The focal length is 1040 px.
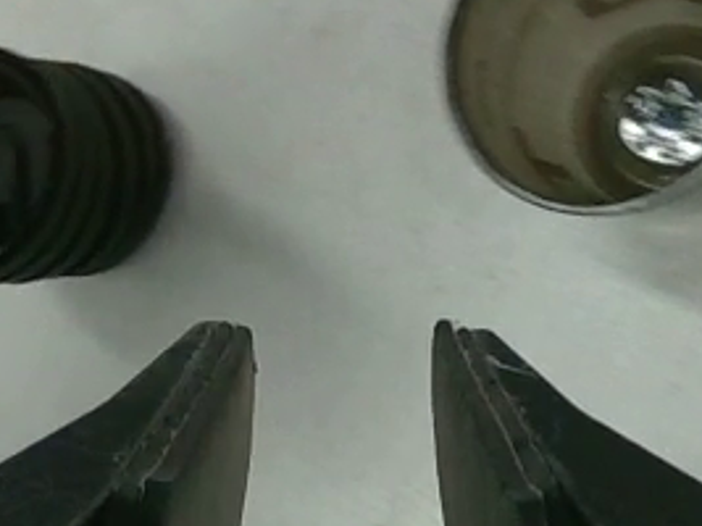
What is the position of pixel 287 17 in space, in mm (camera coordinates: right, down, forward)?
(-26, -103, 427)

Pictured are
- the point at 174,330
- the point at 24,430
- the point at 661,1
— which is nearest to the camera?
the point at 661,1

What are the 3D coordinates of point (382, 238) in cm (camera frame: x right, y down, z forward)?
(1.2, -1.0, 39.4)

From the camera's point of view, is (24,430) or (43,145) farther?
(24,430)

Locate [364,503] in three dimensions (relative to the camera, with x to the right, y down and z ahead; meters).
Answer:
(0.005, 0.087, 0.387)

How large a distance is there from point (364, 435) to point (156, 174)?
0.137 metres

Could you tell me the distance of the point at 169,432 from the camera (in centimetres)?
10.0

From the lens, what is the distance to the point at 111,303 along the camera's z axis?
1.489 ft

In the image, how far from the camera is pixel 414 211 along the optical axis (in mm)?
389

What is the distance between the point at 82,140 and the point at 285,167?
82 mm

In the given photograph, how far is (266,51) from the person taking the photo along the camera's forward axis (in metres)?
0.430

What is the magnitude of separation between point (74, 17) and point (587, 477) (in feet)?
1.463

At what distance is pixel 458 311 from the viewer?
1.235ft

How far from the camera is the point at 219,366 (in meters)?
0.126

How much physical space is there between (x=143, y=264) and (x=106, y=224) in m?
0.043

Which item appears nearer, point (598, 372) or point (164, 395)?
point (164, 395)

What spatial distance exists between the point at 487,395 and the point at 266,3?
348 mm

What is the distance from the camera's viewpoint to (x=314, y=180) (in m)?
0.411

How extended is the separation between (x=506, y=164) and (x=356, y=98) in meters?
0.131

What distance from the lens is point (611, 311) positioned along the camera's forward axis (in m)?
0.350

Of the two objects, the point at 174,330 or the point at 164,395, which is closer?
the point at 164,395

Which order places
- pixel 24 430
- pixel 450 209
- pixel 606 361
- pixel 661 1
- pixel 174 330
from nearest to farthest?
pixel 661 1 → pixel 606 361 → pixel 450 209 → pixel 174 330 → pixel 24 430

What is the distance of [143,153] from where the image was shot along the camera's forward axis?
0.416m
